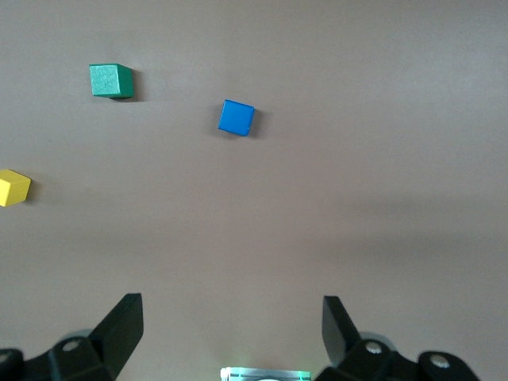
Cam-frame TCP up/down to face the blue block at pixel column 236, row 115 - Up.
fingertip approach distance the blue block at pixel column 236, row 115 - 34.0 centimeters.
